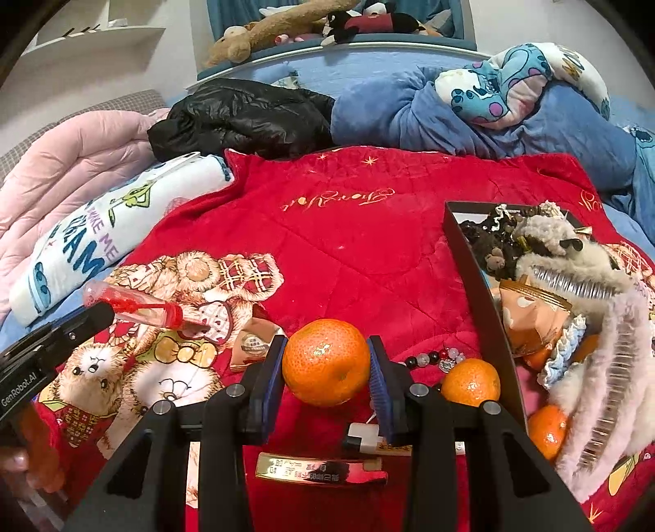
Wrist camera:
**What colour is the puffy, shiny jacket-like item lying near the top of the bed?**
Black

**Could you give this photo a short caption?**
A black gripper reaches toward fruit and small items spread over colourful bedding.

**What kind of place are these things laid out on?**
A bed with a quilted cover

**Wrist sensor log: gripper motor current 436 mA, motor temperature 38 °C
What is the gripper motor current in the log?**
436 mA

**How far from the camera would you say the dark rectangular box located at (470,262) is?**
The camera is separated from the dark rectangular box located at (470,262) by 7.8 in.

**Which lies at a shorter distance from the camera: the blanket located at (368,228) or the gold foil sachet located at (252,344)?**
Comparing the blanket located at (368,228) with the gold foil sachet located at (252,344), the nearer to the camera is the gold foil sachet.

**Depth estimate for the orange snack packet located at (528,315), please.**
The orange snack packet located at (528,315) lies at roughly 4.4 in from the camera.

